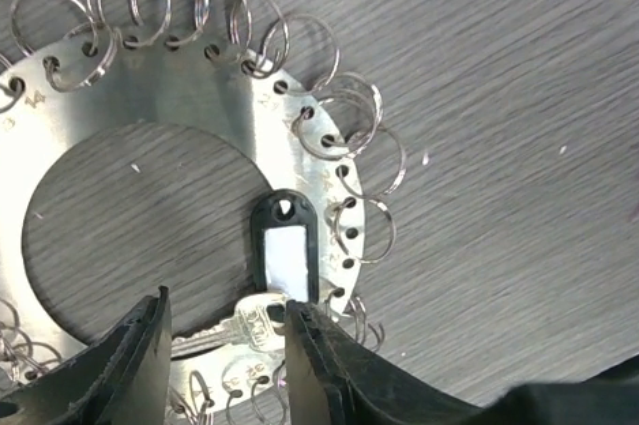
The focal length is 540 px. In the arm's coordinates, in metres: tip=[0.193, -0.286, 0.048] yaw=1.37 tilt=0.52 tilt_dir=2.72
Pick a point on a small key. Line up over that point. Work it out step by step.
Small key: at (248, 327)
Where the gripper would land: (218, 262)
Error right in the image ≈ 0.010 m
Error up in the image ≈ -0.024 m
Image right, in the arm's axes = (cos(yaw), sin(yaw)) = (cos(1.37), sin(1.37)) = (0.199, 0.980)
Image up, in the arm's axes = (-sin(yaw), cos(yaw)) = (-0.980, 0.199)
Move = error right × image right + error up × image up = 0.010 × (0.199, 0.980) + (-0.024) × (-0.980, 0.199) = (0.026, 0.005) m
Goal = tip + move = (0.193, -0.286) + (0.026, 0.005) = (0.219, -0.281) m
Length of the move = √(0.026² + 0.005²) = 0.026 m
Lined up before the move (within 0.02 m)? 0.026 ≥ 0.02, so no
